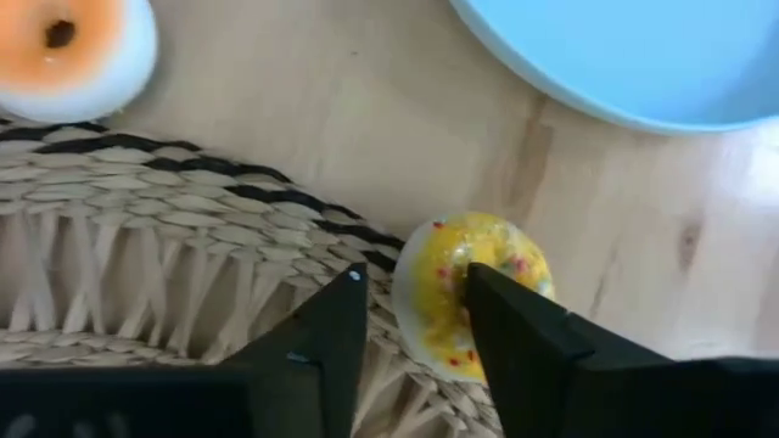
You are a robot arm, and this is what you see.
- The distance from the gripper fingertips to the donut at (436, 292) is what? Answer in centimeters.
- 0.5 cm
